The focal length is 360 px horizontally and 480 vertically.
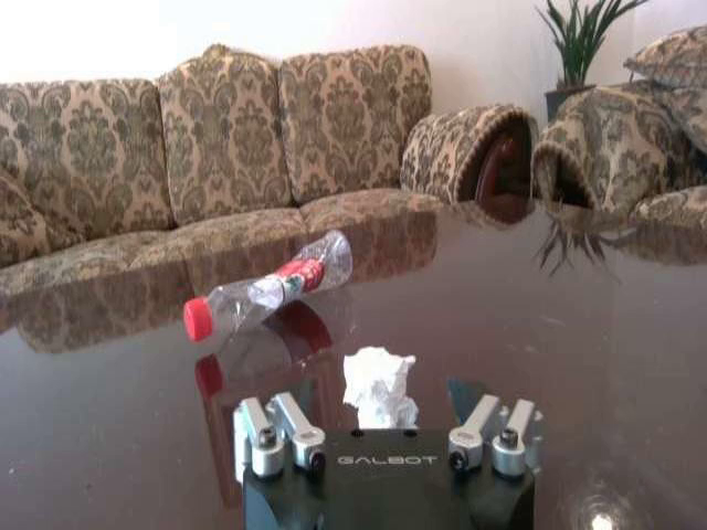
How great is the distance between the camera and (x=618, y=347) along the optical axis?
0.872ft

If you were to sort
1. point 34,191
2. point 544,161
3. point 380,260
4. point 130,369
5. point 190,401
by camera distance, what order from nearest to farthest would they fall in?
point 190,401
point 130,369
point 380,260
point 544,161
point 34,191

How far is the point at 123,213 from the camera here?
1.500m

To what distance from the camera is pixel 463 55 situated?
82.44 inches

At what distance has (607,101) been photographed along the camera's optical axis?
1.051 meters

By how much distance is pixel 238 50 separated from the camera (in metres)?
1.835

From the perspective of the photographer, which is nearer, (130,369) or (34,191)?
(130,369)

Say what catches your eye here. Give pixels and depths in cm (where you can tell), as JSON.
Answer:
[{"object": "crumpled white paper", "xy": [380, 383]}, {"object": "bottle", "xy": [271, 290], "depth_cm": 39.4}]

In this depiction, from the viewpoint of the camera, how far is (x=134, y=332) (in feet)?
1.433

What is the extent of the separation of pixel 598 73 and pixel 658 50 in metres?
1.486

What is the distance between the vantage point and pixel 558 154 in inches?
42.91

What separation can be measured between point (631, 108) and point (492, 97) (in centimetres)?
121.4

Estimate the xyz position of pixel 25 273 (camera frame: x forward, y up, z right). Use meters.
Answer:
(1.051, -0.004, -0.973)

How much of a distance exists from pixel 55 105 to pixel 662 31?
10.249 feet

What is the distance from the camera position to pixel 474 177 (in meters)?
1.235

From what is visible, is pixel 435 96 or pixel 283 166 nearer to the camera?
pixel 283 166

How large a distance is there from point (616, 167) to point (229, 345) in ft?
3.636

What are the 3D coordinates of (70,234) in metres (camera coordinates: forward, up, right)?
(1.395, 0.108, -1.120)
